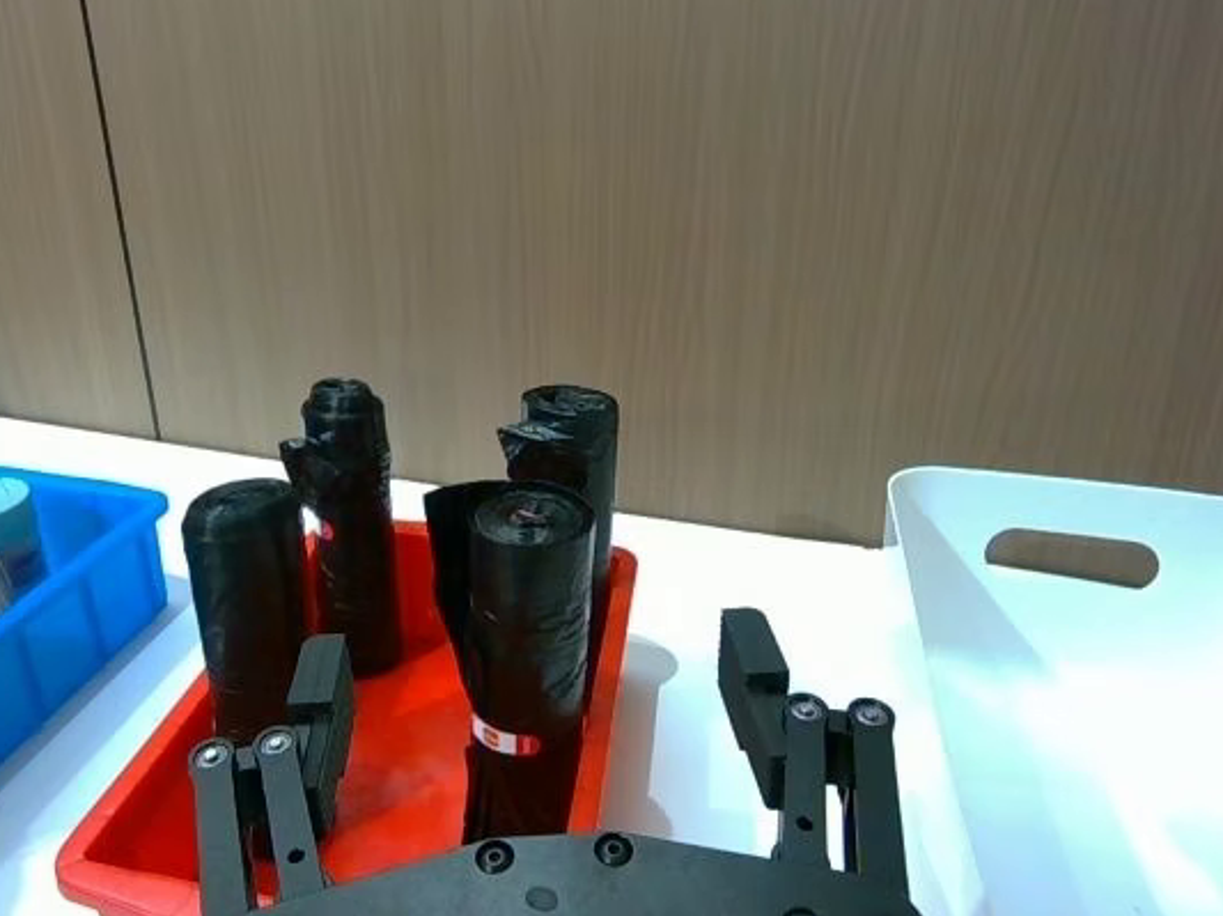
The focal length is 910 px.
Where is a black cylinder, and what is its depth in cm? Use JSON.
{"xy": [239, 529], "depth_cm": 32.9}
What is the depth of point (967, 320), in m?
0.537
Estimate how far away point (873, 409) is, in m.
0.574
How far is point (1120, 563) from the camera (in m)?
0.557
